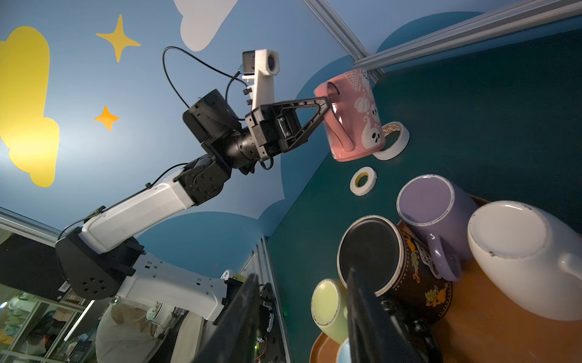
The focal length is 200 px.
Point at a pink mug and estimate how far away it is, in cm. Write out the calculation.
Position in the image: (352, 124)
Endpoints: (324, 123), (376, 108)
Size in pixels = √((376 − 324)² + (123 − 108)²) = 54 px
Physical size ≈ 7.7 cm
Distance from the camera = focal length × physical size / size in pixels = 200 × 7.7 / 54 = 28.5 cm
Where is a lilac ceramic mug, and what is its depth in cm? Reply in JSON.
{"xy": [435, 207], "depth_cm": 25.9}
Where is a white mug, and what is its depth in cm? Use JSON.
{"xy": [526, 247], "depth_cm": 16.8}
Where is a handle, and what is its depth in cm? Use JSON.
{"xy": [447, 261], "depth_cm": 24.7}
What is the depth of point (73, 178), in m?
0.61
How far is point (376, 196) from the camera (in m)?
0.46
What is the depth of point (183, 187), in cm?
32.5
